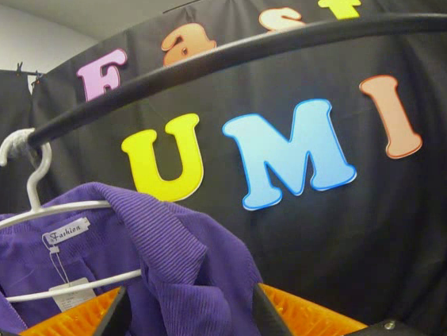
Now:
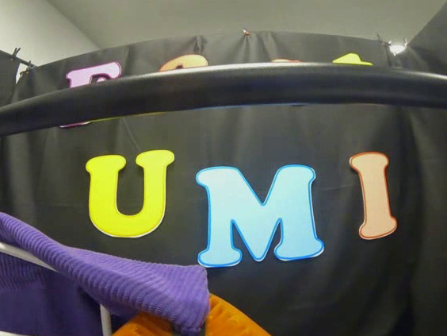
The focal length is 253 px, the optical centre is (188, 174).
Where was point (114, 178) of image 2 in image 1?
[150, 150]
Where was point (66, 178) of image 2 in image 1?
[106, 163]
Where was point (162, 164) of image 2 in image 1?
[189, 127]
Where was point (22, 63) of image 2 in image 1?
[30, 75]
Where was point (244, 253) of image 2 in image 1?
[283, 190]
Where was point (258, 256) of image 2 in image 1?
[297, 190]
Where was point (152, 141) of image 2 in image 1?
[175, 109]
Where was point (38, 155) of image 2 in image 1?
[75, 150]
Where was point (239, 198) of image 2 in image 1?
[267, 141]
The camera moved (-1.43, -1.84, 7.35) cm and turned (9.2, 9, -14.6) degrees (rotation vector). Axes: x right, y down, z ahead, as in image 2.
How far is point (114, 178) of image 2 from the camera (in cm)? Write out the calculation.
Same point in image 1: (150, 150)
Lens distortion: small
Without the rotation = (150, 150) rotated by (-9.2, -9, 14.6) degrees = (111, 176)
Shift in x = 111 - 114 = -3 px, too small to triangulate
Depth ≈ 79.6 cm
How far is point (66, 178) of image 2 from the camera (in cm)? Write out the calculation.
Same point in image 1: (106, 163)
Lens distortion: too large to triangulate
Depth ≈ 84.0 cm
